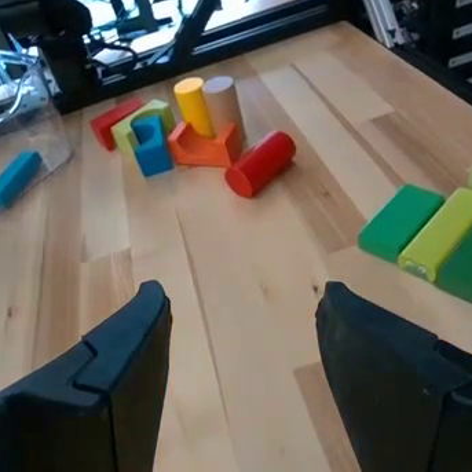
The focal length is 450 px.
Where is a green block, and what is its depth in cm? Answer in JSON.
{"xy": [387, 233], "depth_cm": 29.4}
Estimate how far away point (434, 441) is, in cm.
6.1
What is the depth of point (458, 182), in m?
0.327
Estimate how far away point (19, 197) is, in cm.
46.7
